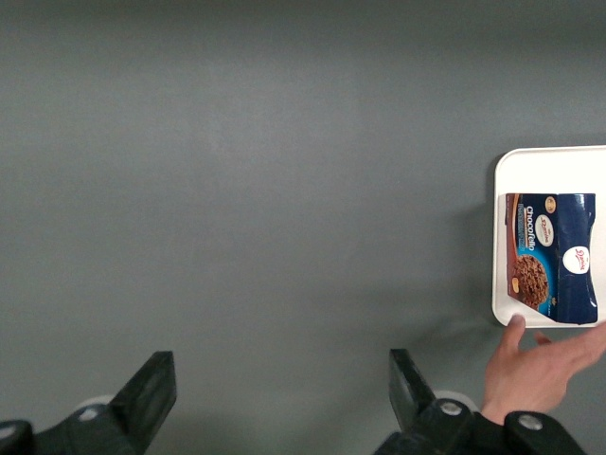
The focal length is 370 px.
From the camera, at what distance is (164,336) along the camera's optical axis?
1.924 feet

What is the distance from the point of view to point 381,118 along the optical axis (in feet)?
1.756

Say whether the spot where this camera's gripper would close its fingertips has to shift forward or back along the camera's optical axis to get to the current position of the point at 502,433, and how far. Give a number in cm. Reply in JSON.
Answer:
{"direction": "back", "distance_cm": 6.8}

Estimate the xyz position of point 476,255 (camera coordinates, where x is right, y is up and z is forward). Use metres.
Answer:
(0.257, -0.035, 0.551)

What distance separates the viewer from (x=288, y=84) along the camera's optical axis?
534 millimetres

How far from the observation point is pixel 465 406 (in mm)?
104

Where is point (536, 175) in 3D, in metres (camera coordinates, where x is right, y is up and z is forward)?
(0.336, 0.082, 0.532)

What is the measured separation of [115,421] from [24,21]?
2.172ft

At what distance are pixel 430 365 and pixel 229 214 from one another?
393 mm

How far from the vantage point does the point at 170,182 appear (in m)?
0.555

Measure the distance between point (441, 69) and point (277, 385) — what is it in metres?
0.541

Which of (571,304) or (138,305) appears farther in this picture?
(138,305)

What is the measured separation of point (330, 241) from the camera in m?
0.558

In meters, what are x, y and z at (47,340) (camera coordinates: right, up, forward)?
(-0.418, -0.175, 0.592)

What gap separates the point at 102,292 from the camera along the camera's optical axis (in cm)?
57.9

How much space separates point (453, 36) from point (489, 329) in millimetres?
437

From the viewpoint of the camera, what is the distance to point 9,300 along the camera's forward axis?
584mm

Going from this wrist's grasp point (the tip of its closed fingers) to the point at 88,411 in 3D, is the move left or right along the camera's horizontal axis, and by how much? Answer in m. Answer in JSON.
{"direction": "left", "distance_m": 0.051}

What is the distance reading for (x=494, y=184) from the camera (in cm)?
53.8

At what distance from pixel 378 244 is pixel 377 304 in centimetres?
9.5

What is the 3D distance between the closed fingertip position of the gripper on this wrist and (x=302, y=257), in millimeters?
399

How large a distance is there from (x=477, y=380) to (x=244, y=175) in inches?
19.07

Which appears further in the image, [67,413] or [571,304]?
[67,413]

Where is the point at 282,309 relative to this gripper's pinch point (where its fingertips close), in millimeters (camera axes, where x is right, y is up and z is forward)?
(-24, -68, 410)
